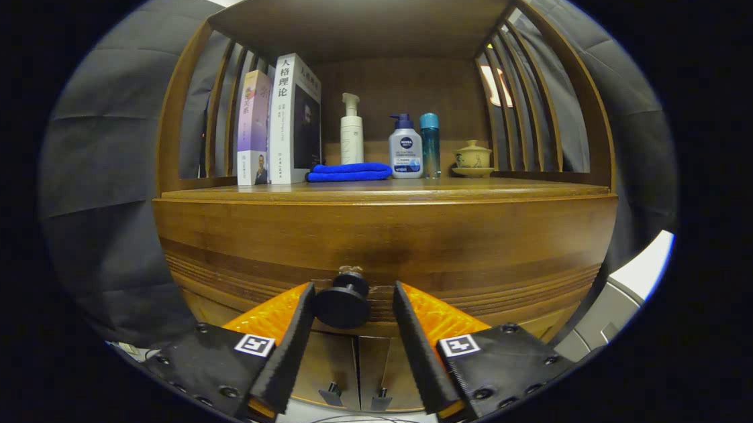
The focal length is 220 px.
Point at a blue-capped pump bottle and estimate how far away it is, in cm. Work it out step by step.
Position in the image: (406, 149)
Endpoints: (389, 146), (422, 146)
Size in the image = 422 - 389 = 33 px
Actual size: about 6.0 cm
Depth = focal length * actual size / size in the image = 220 * 6.0 / 33 = 40.0 cm
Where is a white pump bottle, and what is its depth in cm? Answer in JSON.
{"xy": [350, 131], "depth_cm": 39.7}
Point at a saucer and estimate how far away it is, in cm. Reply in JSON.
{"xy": [472, 173], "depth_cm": 38.3}
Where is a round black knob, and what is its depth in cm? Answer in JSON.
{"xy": [343, 303], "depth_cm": 12.6}
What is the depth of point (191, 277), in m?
0.199
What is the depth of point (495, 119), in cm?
40.3
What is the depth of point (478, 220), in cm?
14.7
